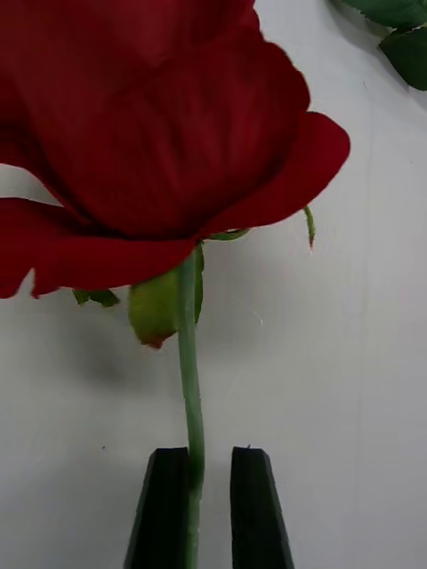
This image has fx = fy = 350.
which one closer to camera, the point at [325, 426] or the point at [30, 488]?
The point at [30, 488]
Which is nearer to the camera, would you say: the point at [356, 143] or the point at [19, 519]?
The point at [19, 519]
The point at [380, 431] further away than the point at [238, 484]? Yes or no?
Yes
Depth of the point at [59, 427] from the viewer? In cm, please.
11.1 centimeters
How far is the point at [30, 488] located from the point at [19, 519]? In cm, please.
0.9 centimeters
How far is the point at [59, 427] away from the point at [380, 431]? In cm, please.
13.9 centimeters
